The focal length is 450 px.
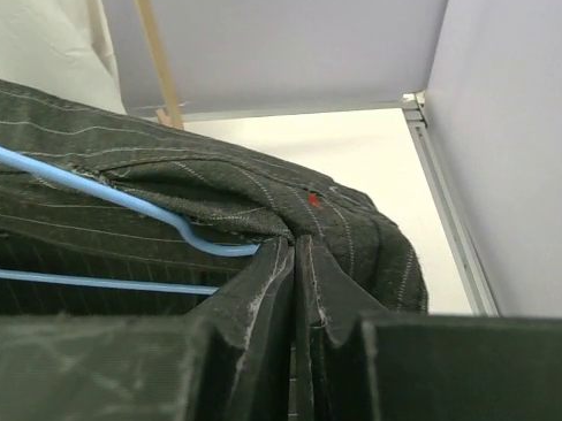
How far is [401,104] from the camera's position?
84.8 cm

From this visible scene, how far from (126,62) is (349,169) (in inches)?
16.42

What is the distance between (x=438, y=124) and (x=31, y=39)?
637 mm

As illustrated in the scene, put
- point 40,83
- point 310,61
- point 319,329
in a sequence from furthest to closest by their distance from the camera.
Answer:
point 310,61 > point 40,83 > point 319,329

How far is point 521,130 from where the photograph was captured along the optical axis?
53.5cm

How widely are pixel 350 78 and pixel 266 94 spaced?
0.522 feet

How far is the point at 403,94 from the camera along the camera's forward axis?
2.821 ft

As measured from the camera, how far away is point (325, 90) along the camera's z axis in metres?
0.839

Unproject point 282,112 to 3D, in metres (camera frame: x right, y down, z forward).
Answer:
(0.004, -0.184, 0.837)

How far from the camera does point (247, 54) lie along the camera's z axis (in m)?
0.760

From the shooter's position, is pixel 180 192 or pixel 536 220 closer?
pixel 180 192

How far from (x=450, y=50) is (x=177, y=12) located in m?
0.437

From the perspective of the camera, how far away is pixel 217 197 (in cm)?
15.7

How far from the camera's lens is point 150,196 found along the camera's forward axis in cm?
15.5

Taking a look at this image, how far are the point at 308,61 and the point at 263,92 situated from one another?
10.5 cm

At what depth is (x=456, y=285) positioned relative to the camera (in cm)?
63.7

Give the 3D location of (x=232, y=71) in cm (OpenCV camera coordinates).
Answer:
(-8.6, -24.5, 78.9)

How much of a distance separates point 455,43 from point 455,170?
207 mm

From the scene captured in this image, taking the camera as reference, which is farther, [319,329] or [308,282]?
[308,282]

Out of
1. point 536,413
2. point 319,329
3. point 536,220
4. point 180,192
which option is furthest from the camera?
point 536,220

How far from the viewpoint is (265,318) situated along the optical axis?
80 mm

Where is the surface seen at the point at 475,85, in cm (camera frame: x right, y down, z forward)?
(28.5, -18.3, 64.0)

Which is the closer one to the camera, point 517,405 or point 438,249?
point 517,405
